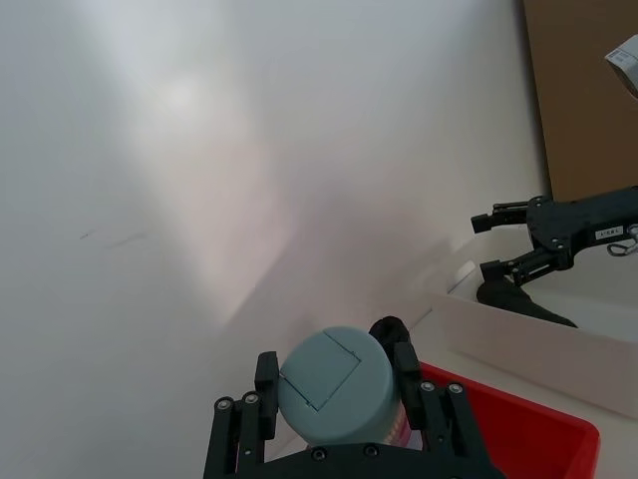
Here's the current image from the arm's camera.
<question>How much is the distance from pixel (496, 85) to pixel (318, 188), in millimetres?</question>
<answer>492mm</answer>
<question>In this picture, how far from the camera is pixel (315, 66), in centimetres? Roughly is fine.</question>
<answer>53cm</answer>
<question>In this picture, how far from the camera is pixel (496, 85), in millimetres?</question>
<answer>791mm</answer>
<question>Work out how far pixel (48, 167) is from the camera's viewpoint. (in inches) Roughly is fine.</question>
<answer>15in</answer>
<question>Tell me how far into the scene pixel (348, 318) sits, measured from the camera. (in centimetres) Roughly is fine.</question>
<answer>59cm</answer>
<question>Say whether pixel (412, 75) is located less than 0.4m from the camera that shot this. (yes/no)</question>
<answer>no</answer>
